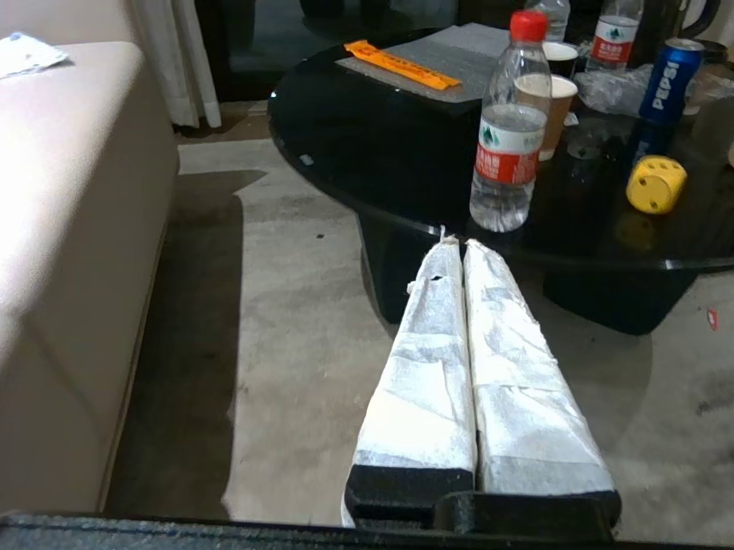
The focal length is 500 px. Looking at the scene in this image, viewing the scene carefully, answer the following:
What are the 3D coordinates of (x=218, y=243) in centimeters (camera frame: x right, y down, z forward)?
(-36.4, -7.8, 126.4)

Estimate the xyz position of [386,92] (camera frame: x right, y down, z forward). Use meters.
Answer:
(0.036, -0.317, 0.865)

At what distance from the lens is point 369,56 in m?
0.970

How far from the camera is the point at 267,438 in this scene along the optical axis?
2.761 ft

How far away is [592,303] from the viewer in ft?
3.266

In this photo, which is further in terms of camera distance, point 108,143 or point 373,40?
point 373,40

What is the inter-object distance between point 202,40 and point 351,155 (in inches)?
50.59

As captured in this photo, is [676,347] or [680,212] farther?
[676,347]

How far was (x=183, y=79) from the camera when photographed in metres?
1.599

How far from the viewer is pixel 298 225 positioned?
1317 mm

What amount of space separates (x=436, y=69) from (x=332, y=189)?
0.471m

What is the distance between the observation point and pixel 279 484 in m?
0.780

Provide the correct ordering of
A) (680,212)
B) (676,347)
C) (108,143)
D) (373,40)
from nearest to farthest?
(680,212)
(108,143)
(676,347)
(373,40)

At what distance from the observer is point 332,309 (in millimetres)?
1073

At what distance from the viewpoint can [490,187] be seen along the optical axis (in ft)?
1.664

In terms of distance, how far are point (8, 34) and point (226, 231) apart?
0.556 metres

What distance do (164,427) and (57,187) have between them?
1.410 ft

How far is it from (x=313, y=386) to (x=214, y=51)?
1389 millimetres

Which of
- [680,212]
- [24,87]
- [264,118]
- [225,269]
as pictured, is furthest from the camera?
[264,118]

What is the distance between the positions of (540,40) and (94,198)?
59.0 cm

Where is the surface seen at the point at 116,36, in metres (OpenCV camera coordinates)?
(-0.498, -0.479, 1.042)

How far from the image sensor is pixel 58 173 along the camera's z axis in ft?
2.186

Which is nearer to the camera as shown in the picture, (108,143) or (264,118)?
(108,143)
